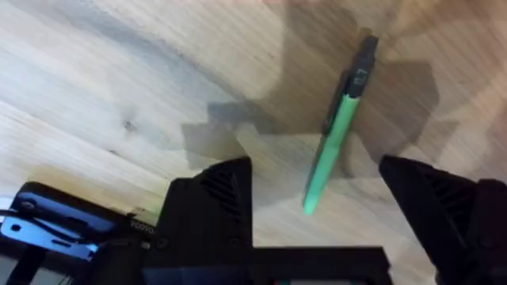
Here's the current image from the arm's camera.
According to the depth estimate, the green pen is nineteen centimetres from the camera.
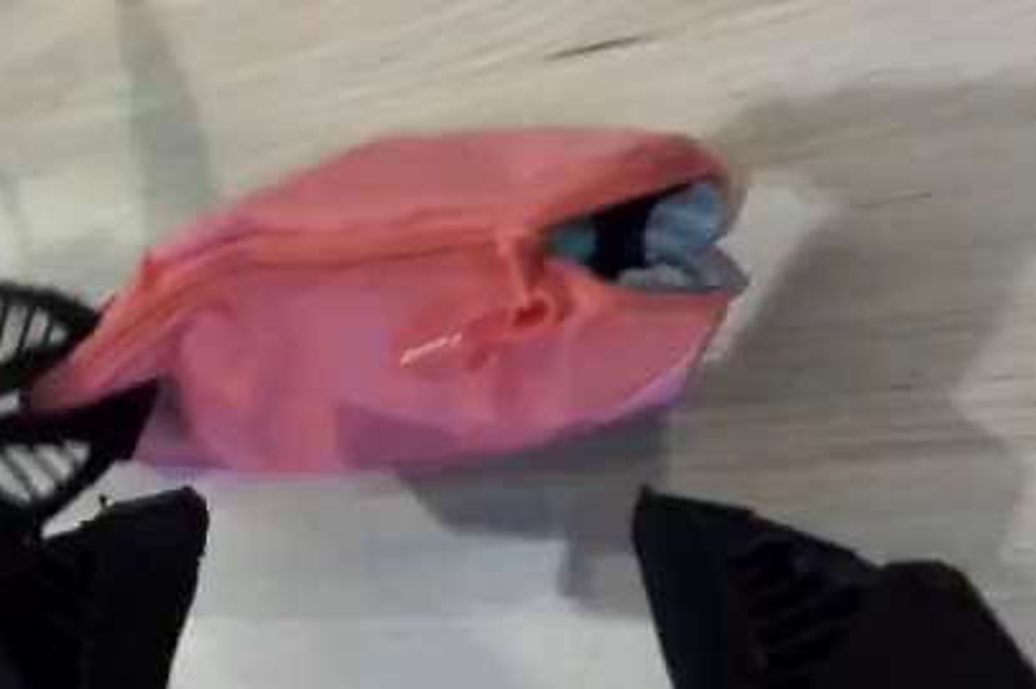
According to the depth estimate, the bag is twenty-five centimetres from the camera.
